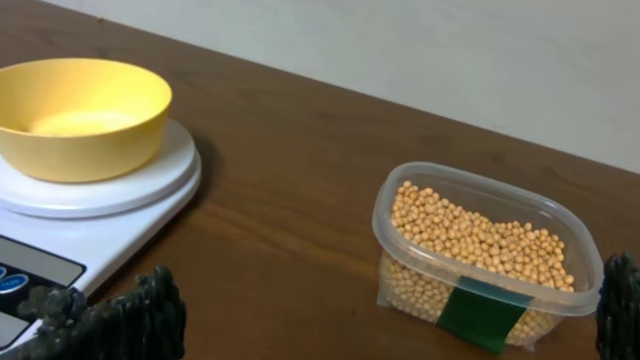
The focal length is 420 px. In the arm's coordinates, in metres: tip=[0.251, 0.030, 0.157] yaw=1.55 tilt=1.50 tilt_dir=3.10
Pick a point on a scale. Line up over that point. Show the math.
Scale: pixel (60, 232)
Going straight down, the gripper lands: below the image
Error right in the image ≈ -0.183 m
Error up in the image ≈ 0.143 m
Image right, in the arm's axes = (cos(yaw), sin(yaw)) = (cos(1.55), sin(1.55)) = (0.021, 1.000)
Image up, in the arm's axes = (-sin(yaw), cos(yaw)) = (-1.000, 0.021)
Move = error right · image right + error up · image up = -0.183 · (0.021, 1.000) + 0.143 · (-1.000, 0.021) = (-0.147, -0.180) m
Goal = tip + move = (0.251, 0.030) + (-0.147, -0.180) = (0.104, -0.150) m
Distance to move = √((-0.147)² + (-0.180)²) = 0.232 m
Lined up already (within 0.02 m)? 0.232 ≥ 0.02, so no
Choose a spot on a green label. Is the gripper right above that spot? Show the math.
Green label: pixel (479, 318)
Going straight down, the gripper lands: below the image
Error right in the image ≈ 0.093 m
Error up in the image ≈ 0.125 m
Image right, in the arm's axes = (cos(yaw), sin(yaw)) = (cos(1.55), sin(1.55)) = (0.021, 1.000)
Image up, in the arm's axes = (-sin(yaw), cos(yaw)) = (-1.000, 0.021)
Move = error right · image right + error up · image up = 0.093 · (0.021, 1.000) + 0.125 · (-1.000, 0.021) = (-0.123, 0.096) m
Goal = tip + move = (0.251, 0.030) + (-0.123, 0.096) = (0.128, 0.126) m
Distance to move = √((-0.123)² + 0.096²) = 0.156 m
Lined up (within 0.02 m)? 0.156 ≥ 0.02, so no
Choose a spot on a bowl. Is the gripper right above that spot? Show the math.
Bowl: pixel (69, 111)
Going straight down, the gripper lands: below the image
Error right in the image ≈ -0.235 m
Error up in the image ≈ 0.241 m
Image right, in the arm's axes = (cos(yaw), sin(yaw)) = (cos(1.55), sin(1.55)) = (0.021, 1.000)
Image up, in the arm's axes = (-sin(yaw), cos(yaw)) = (-1.000, 0.021)
Move = error right · image right + error up · image up = -0.235 · (0.021, 1.000) + 0.241 · (-1.000, 0.021) = (-0.246, -0.230) m
Goal = tip + move = (0.251, 0.030) + (-0.246, -0.230) = (0.005, -0.200) m
Distance to move = √((-0.246)² + (-0.230)²) = 0.337 m
Lined up (within 0.02 m)? 0.337 ≥ 0.02, so no
